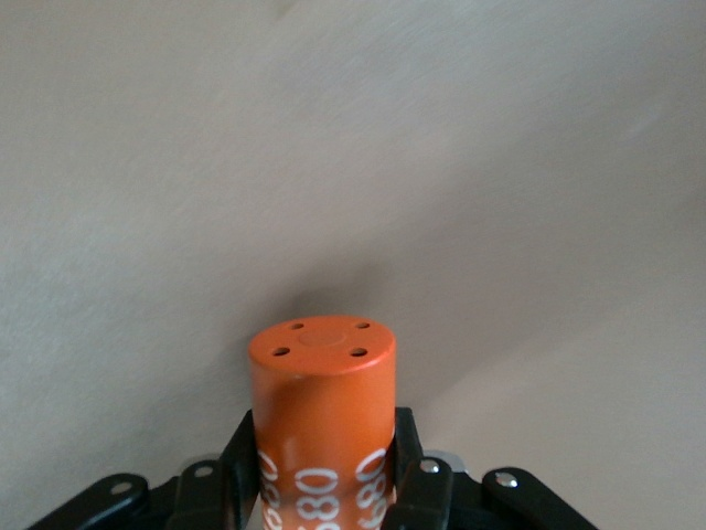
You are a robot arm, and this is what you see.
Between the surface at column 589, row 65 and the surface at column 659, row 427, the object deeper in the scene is the surface at column 659, row 427.
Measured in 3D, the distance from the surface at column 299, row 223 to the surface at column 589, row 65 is 4.9 inches.
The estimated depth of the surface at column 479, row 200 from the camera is 6.5 inches.
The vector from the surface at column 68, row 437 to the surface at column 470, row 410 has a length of 6.3 inches.
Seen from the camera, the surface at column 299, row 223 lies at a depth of 6.1 inches.
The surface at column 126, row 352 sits 6.1 inches from the camera.
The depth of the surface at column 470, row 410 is 7.3 inches.
